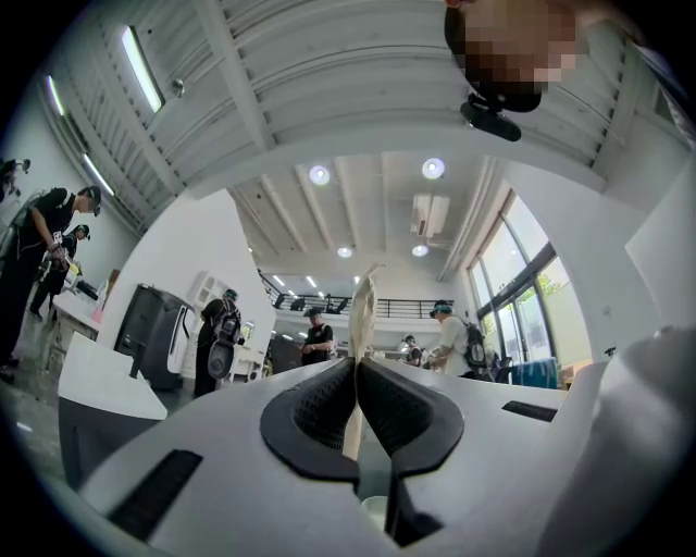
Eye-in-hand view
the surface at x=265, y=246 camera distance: 7.90 m
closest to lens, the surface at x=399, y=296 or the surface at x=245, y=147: The surface at x=245, y=147
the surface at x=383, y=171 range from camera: 4.32 m
